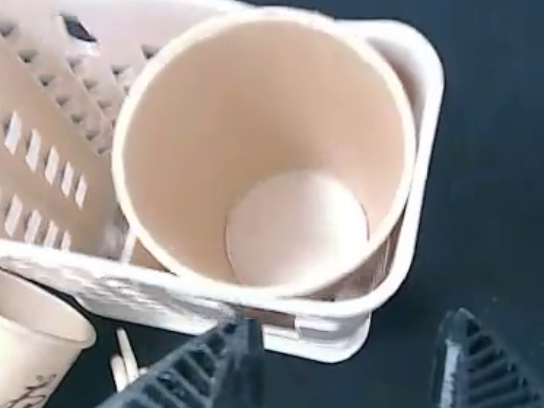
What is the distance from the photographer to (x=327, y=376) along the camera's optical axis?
0.30m

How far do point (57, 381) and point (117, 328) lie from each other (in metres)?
0.04

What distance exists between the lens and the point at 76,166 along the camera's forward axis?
0.30 m

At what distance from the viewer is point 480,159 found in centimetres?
32.0

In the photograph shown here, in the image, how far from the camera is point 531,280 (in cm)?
30.2

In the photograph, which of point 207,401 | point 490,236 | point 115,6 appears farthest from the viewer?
point 490,236

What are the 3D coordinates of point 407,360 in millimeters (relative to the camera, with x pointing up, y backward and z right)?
(-72, -297, 62)

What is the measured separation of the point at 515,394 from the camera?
0.10 metres

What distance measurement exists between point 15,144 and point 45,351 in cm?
8.1

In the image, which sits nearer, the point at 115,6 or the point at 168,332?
the point at 115,6

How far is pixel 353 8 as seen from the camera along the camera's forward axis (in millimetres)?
347

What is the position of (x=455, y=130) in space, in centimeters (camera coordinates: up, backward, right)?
(3.6, -32.5, 9.1)

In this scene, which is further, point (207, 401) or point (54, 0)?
point (54, 0)

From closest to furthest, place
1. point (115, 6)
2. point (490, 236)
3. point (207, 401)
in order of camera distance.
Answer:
point (207, 401) < point (115, 6) < point (490, 236)

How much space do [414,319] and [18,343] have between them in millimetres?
169

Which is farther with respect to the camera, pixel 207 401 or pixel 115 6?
pixel 115 6

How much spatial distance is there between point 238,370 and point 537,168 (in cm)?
24.1

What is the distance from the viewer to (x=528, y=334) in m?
0.29

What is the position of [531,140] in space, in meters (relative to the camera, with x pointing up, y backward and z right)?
(0.031, -0.320, 0.126)

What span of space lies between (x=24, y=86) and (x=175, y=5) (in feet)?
0.27

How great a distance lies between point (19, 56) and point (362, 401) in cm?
20.0

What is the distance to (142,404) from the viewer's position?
102 mm

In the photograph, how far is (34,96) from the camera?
262 millimetres
